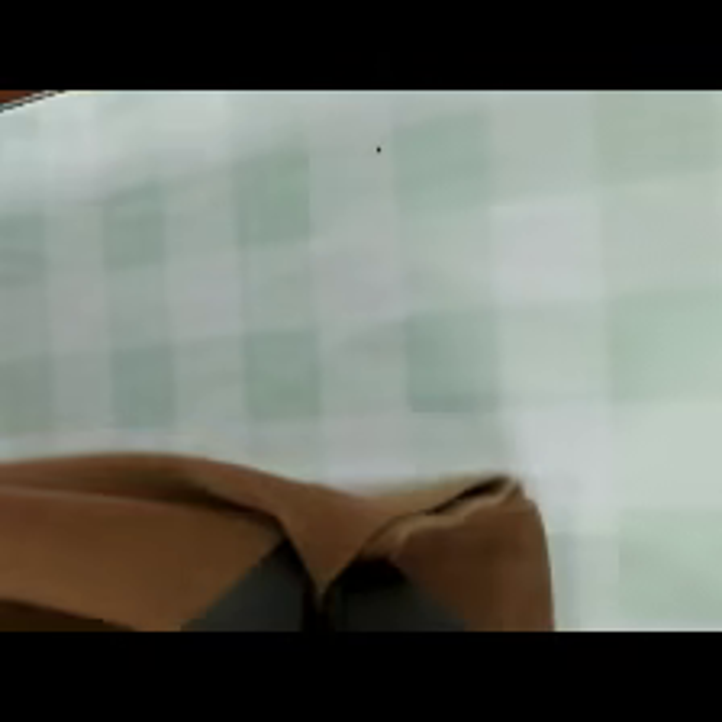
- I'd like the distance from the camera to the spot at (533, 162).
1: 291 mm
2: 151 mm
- 1
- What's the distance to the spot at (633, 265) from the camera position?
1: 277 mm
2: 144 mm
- 1
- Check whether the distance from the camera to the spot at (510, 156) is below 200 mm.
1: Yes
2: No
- 2
